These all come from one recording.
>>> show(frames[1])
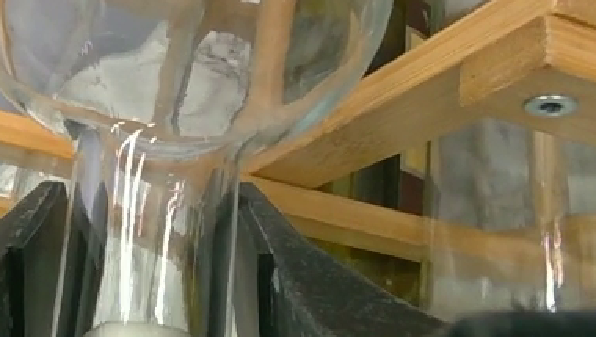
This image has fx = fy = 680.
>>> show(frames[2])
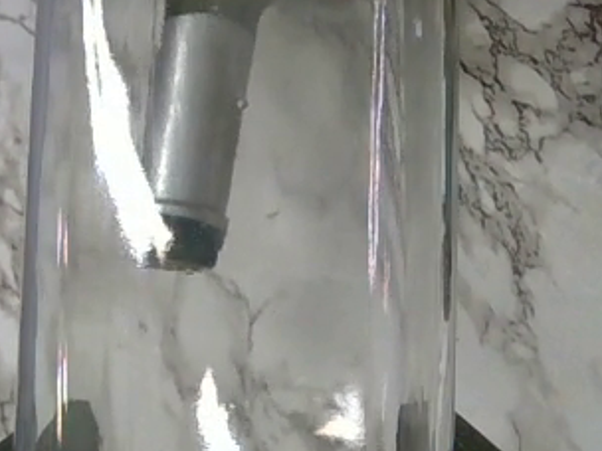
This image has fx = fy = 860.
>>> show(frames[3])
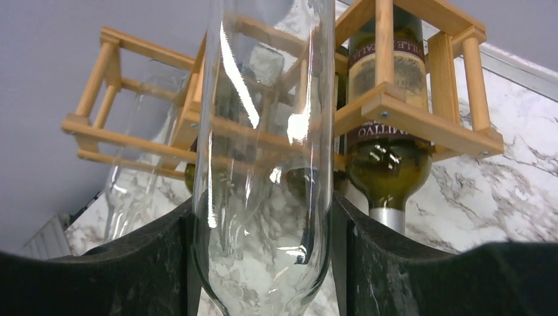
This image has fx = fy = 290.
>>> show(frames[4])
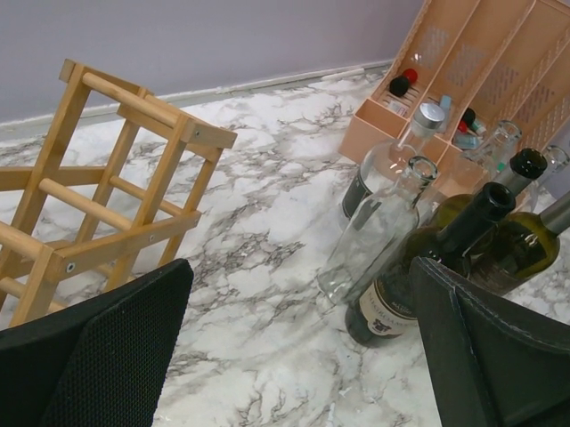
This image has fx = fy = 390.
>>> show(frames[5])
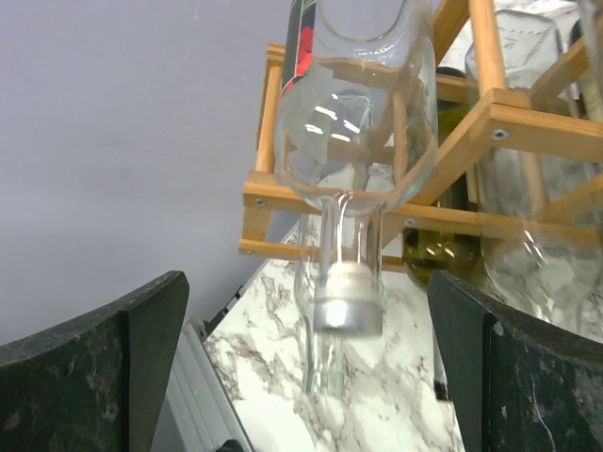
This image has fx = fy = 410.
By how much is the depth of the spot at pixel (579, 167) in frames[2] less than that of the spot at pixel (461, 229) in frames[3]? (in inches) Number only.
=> 2.8
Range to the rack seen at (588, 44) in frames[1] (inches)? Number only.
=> 4.3
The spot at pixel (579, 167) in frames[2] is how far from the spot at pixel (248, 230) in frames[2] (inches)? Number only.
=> 7.9
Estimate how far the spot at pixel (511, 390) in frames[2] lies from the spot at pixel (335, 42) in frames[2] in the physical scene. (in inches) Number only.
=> 7.5
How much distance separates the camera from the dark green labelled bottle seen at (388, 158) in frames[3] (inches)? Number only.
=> 9.3
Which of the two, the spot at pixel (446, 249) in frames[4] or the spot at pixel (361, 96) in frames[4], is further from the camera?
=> spot at pixel (361, 96) in frames[4]
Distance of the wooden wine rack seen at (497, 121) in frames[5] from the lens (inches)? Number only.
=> 7.2
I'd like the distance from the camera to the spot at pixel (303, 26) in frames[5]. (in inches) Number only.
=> 8.8
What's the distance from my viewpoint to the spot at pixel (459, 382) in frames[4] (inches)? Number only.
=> 3.9
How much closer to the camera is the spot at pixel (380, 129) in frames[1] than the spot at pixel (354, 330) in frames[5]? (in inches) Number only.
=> 1.1
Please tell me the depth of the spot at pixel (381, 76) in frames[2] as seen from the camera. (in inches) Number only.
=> 4.0
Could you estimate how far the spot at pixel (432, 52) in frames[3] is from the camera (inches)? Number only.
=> 10.9
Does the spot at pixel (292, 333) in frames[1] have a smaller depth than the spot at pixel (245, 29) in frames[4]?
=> yep
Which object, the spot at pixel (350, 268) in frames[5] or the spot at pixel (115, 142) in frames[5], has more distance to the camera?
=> spot at pixel (115, 142) in frames[5]
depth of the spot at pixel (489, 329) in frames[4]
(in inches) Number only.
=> 3.2
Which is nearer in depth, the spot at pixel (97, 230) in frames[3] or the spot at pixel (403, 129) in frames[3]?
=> spot at pixel (403, 129) in frames[3]
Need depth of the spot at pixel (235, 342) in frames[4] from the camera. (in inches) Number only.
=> 18.8
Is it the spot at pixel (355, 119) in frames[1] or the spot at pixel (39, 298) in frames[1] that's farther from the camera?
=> spot at pixel (355, 119) in frames[1]
